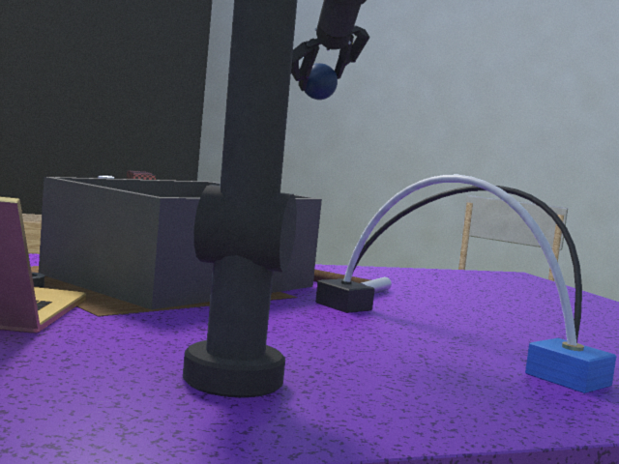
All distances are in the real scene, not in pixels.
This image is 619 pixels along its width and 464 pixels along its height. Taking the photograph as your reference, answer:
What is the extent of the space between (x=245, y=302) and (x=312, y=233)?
63.7 cm

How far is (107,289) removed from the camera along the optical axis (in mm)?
1234

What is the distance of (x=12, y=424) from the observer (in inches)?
27.30

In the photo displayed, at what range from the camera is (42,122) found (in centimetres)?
445.8

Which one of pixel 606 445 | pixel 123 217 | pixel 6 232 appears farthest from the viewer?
pixel 123 217

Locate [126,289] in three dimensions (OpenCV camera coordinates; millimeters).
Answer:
(-286, 90, 1206)

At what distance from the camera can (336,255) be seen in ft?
16.705

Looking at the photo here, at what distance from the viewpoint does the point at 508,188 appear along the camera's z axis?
1.176 metres

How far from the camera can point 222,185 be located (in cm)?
83.2

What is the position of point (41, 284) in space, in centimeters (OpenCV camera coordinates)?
(-42.8, 8.4, 123.4)

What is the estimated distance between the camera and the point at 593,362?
96.8cm

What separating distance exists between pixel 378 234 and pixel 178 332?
0.409 meters

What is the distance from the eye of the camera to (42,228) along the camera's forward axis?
1.340 meters

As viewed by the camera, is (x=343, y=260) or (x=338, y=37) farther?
(x=343, y=260)

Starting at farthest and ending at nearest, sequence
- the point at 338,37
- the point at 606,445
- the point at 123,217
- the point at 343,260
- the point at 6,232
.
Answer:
the point at 343,260
the point at 123,217
the point at 338,37
the point at 6,232
the point at 606,445

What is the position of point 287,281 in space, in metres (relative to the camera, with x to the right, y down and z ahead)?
(-0.040, 0.092, 1.422)

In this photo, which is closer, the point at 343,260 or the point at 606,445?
the point at 606,445

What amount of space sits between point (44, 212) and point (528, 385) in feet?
2.773

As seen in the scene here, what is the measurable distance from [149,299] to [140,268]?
0.164ft

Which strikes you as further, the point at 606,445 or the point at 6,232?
the point at 6,232

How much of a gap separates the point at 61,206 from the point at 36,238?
1.656 metres

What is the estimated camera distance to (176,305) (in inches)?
47.65

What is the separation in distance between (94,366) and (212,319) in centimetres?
15.2
